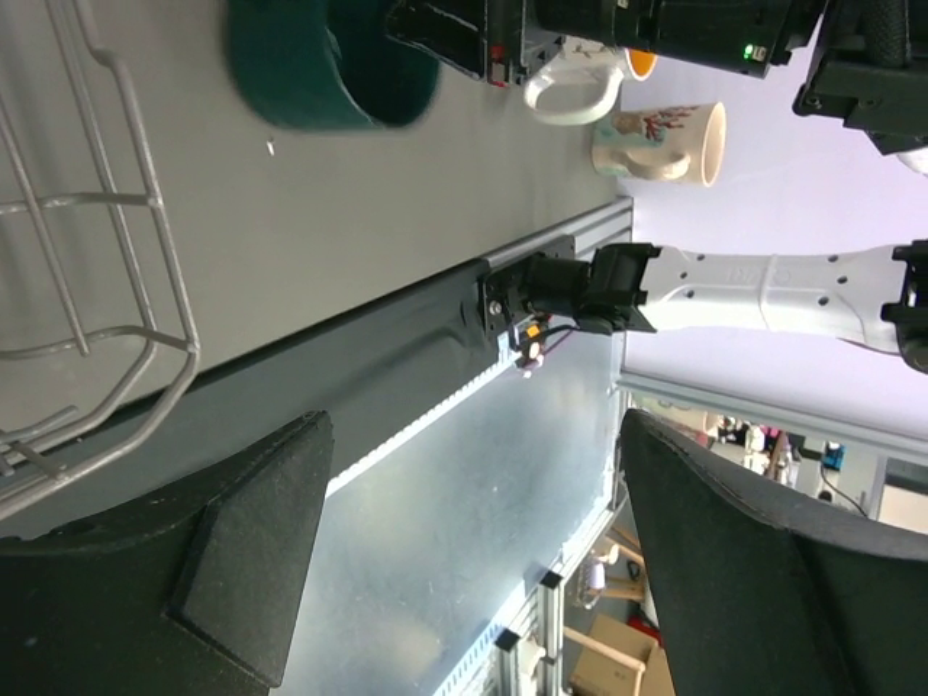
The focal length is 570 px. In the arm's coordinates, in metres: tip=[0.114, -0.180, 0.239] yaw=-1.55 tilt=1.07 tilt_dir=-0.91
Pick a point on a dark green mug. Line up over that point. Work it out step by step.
Dark green mug: pixel (313, 64)
Going straight down, the gripper lands at: (182, 334)
Gap right in the image ≈ 0.100 m
Gap up in the image ≈ 0.113 m
Image right, in the arm's axes = (cos(yaw), sin(yaw)) = (cos(-1.55), sin(-1.55)) = (0.021, -1.000)
Image up, in the arm's axes = (-sin(yaw), cos(yaw)) = (1.000, 0.021)
Move = gap right * image right + gap up * image up = 0.100 * (0.021, -1.000) + 0.113 * (1.000, 0.021) = (0.115, -0.098) m
New position = tip + move = (0.114, -0.180) + (0.115, -0.098) = (0.229, -0.278) m
Distance to move = sqrt(0.115^2 + (-0.098)^2) = 0.151 m
Lined up before the move (within 0.02 m)? 0.151 >= 0.02, so no
